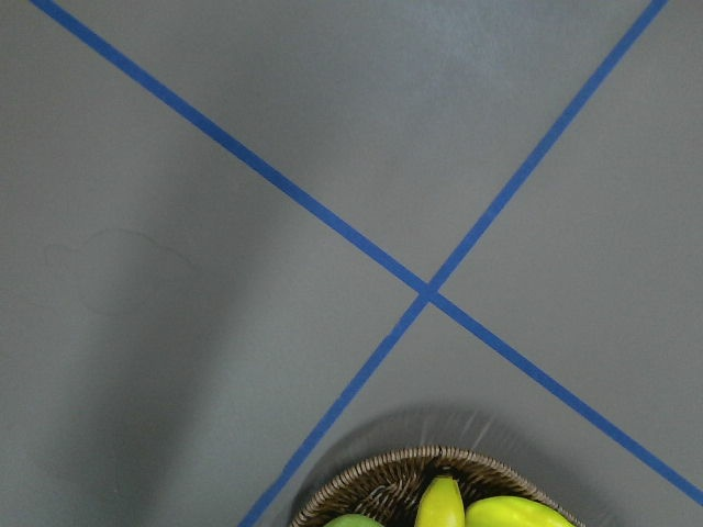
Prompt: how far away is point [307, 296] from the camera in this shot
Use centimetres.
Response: Estimated at 38.7 centimetres.

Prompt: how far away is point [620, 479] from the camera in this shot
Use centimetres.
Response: Estimated at 42.4 centimetres.

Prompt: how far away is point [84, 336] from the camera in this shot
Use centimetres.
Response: Estimated at 37.6 centimetres.

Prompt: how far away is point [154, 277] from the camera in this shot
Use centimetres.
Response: Estimated at 37.6 centimetres.

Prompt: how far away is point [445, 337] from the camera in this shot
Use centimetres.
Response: Estimated at 39.9 centimetres.

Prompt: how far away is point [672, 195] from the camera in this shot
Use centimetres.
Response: Estimated at 40.2 centimetres.

